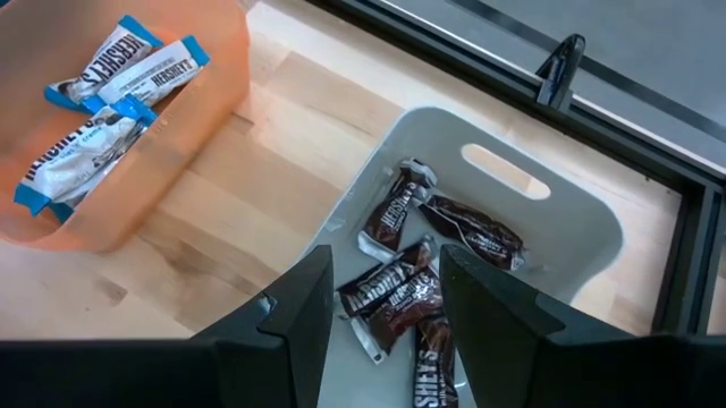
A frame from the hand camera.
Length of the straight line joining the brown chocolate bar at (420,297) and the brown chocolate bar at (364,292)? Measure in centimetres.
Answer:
3.5 cm
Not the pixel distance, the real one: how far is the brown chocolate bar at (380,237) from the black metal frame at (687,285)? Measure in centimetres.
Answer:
21.3 cm
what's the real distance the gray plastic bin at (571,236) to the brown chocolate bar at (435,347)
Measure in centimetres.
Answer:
10.6 cm
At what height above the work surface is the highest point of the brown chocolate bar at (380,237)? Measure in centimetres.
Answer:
3.0 cm
